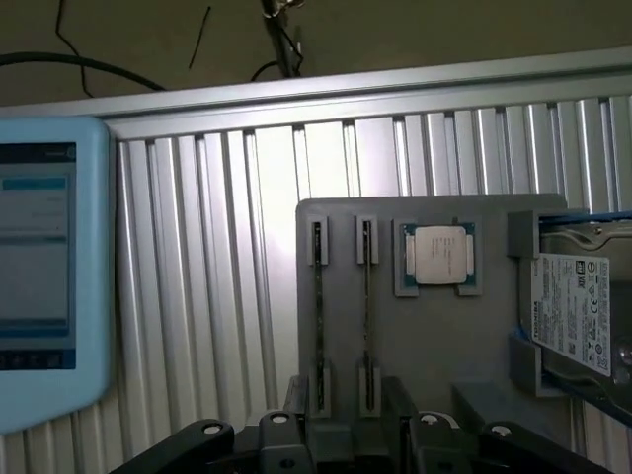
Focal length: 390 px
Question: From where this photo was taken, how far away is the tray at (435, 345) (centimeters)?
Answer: The camera is 29.7 cm from the tray at (435, 345).

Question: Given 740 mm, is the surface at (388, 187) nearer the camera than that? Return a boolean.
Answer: true

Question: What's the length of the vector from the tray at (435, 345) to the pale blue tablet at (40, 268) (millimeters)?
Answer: Roughly 299 mm.

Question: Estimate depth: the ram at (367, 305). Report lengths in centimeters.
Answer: 29.5 cm from the camera.

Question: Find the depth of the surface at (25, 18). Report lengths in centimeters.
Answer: The depth is 122.5 cm.

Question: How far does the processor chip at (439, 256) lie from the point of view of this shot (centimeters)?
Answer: Looks like 28.4 cm.

